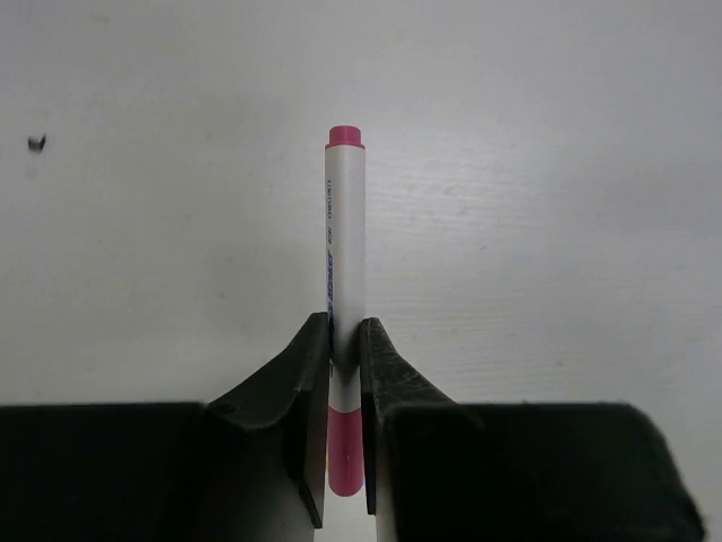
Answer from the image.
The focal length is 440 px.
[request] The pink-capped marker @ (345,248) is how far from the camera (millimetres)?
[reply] 137 millimetres
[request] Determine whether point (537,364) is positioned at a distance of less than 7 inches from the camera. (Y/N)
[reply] N
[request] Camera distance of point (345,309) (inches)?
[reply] 5.5 inches
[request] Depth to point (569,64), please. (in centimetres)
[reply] 26.8 centimetres
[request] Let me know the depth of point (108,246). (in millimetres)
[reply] 224 millimetres
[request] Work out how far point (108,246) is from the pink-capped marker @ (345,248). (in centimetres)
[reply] 15.2 centimetres
